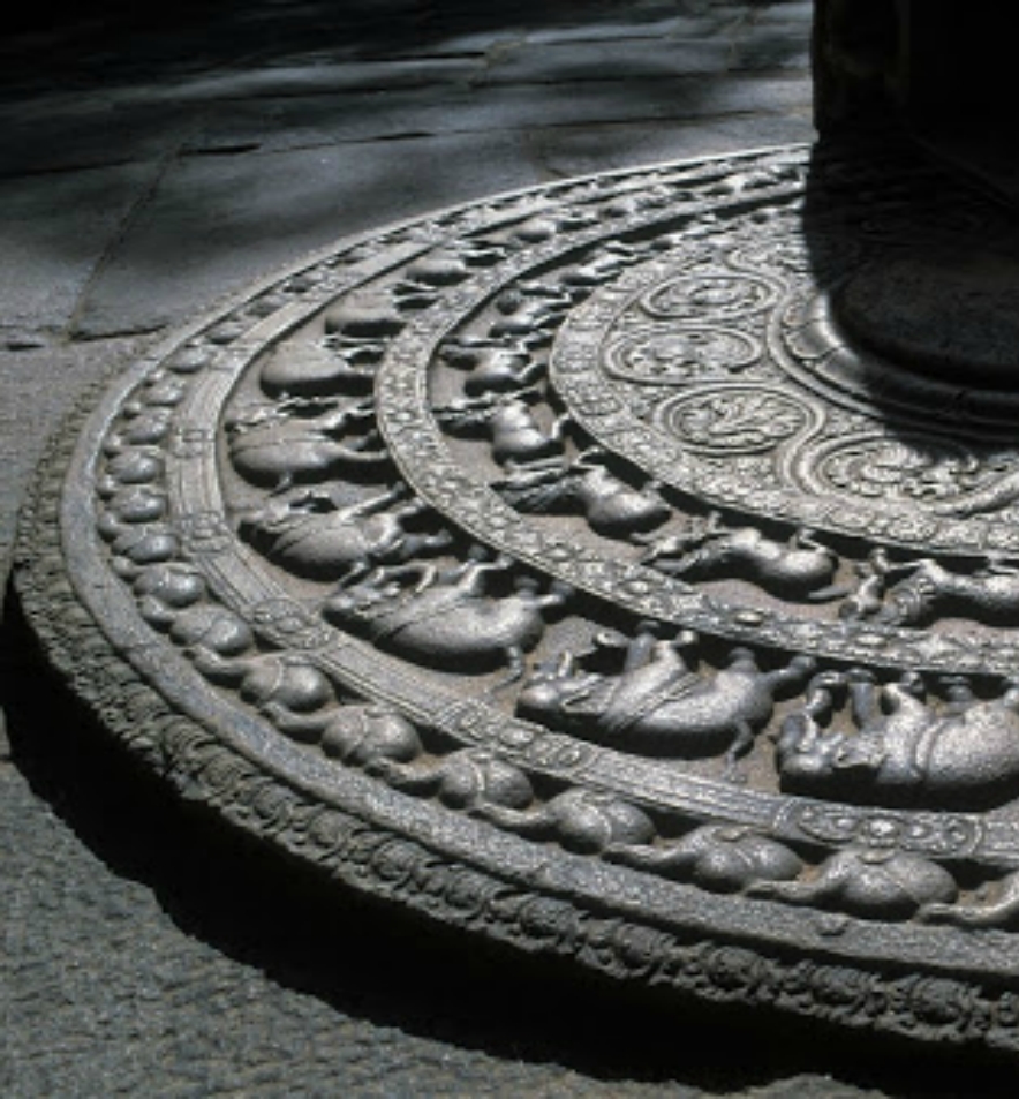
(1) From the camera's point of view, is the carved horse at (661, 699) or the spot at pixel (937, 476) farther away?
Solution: The spot at pixel (937, 476).
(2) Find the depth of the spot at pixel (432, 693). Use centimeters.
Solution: Approx. 235.1cm.
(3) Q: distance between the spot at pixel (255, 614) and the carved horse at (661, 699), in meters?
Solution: Approx. 0.440m.
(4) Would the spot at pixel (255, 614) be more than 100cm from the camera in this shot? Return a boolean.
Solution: True
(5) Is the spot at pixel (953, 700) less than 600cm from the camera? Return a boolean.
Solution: True
